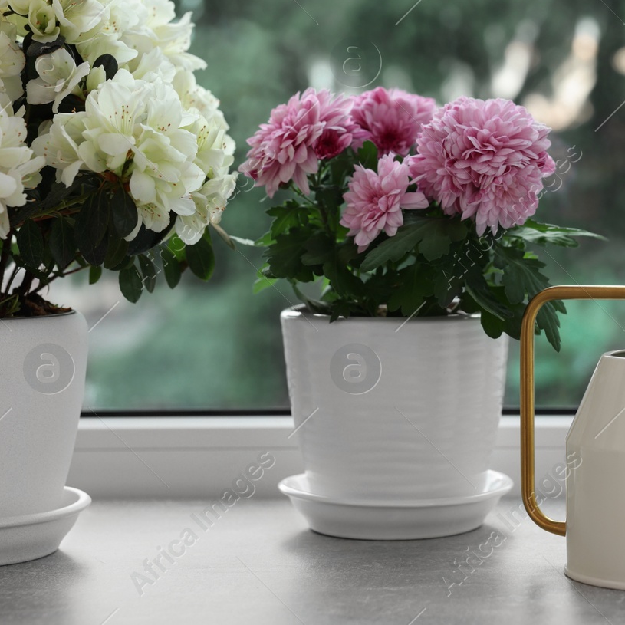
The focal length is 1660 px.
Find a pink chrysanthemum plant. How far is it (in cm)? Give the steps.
Position in the image: (408, 205)
Endpoints: (241, 166), (592, 235)
Size in the image = √((592 − 241)² + (235 − 166)²) = 358 px
Physical size ≈ 23.3 cm
Distance from the camera = focal length × physical size / size in the image = 1660 × 23.3 / 358 = 108.0 cm
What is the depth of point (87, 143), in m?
1.00
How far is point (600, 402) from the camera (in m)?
0.98
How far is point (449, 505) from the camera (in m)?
1.09
